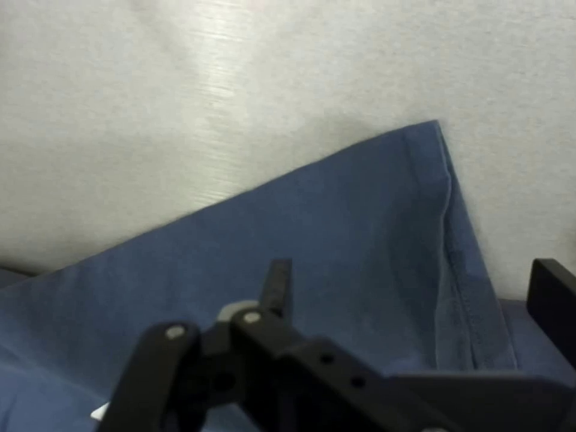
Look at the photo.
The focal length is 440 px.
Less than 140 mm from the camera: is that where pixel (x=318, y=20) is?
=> nope
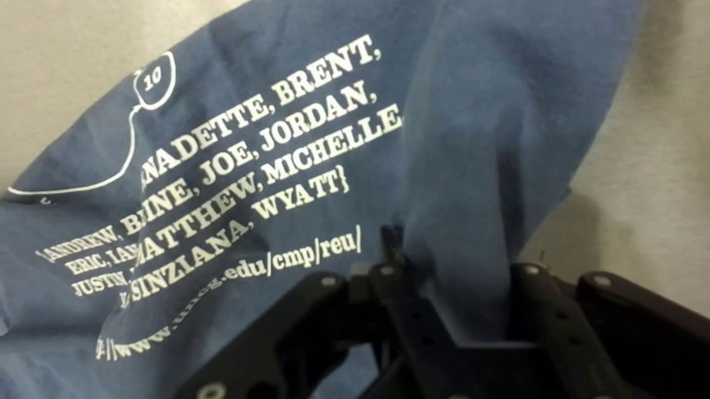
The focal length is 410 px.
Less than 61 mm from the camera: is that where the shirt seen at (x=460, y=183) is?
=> nope
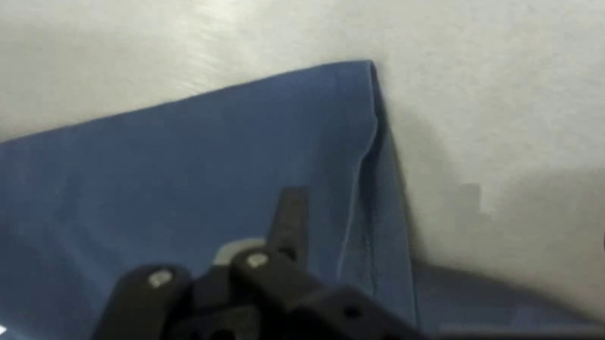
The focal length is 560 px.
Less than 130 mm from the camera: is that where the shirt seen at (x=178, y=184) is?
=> nope
